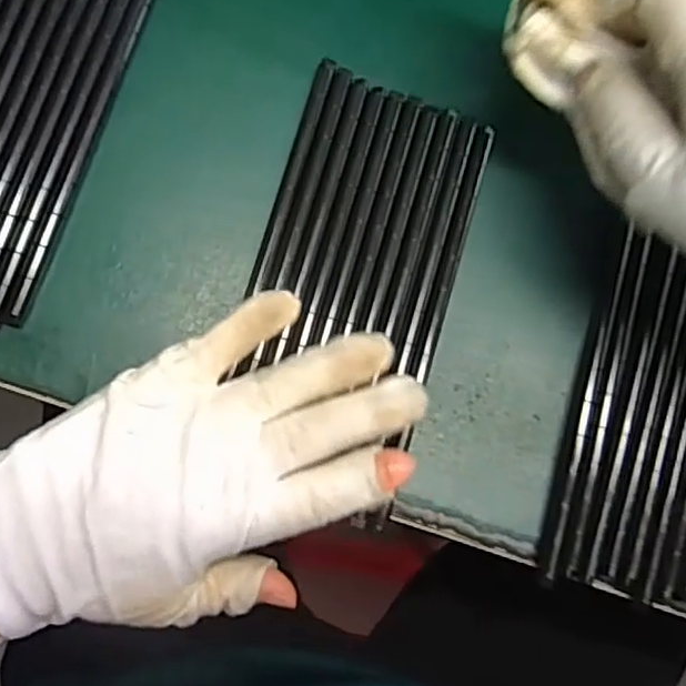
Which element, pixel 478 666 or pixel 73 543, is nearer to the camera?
pixel 73 543

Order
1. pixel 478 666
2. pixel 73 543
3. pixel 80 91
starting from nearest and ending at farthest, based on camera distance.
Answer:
pixel 73 543
pixel 80 91
pixel 478 666

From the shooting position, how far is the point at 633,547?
291 mm

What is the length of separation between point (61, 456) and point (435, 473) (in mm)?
143

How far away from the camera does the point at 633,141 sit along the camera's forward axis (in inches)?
9.22

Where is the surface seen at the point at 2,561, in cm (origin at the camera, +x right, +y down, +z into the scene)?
(-11.3, 7.2, 23.6)

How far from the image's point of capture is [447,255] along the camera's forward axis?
29.8 centimetres

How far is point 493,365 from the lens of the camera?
0.301 metres

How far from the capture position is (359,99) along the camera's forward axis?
30.3 centimetres

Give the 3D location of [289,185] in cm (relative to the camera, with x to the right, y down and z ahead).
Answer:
(-2.2, -6.5, 29.4)

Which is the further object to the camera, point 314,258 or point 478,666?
point 478,666

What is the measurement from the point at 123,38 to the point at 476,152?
156mm

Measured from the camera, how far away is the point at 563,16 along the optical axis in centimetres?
24.5

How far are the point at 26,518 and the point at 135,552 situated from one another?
0.038 metres

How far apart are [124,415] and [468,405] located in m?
0.136

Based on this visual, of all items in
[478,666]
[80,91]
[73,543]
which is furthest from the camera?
[478,666]

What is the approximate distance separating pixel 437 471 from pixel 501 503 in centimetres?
2.8

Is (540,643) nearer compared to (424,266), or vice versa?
(424,266)

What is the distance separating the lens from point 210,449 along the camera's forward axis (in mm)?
251

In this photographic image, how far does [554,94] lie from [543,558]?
17.6 cm

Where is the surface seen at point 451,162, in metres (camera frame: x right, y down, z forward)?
(0.045, -0.076, 0.304)

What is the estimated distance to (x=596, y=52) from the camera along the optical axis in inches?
9.54

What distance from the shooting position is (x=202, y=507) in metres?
0.248
